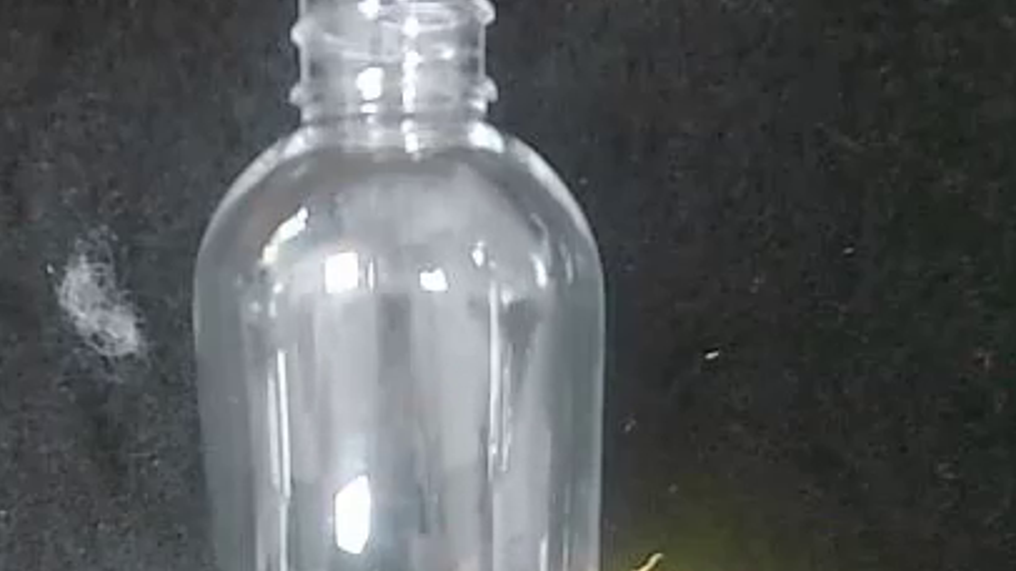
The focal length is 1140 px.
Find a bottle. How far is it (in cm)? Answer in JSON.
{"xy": [401, 304], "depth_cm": 10.6}
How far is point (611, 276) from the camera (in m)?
0.144
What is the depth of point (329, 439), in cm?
11.0
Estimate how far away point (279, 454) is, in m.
0.112
